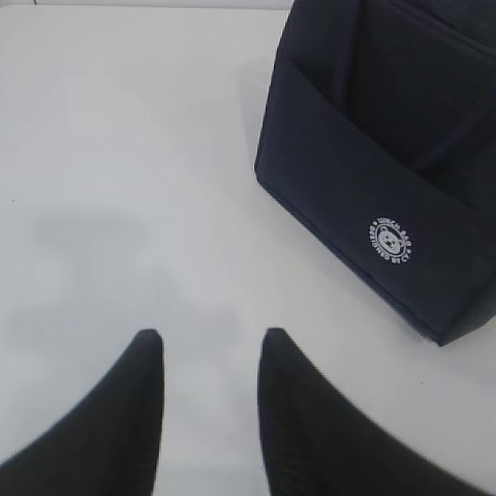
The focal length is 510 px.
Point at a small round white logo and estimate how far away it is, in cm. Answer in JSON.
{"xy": [391, 240], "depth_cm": 24.7}
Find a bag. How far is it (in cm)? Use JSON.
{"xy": [395, 144], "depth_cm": 22.7}
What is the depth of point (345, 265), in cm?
28.9
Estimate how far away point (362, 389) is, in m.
0.247
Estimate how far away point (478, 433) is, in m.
0.236
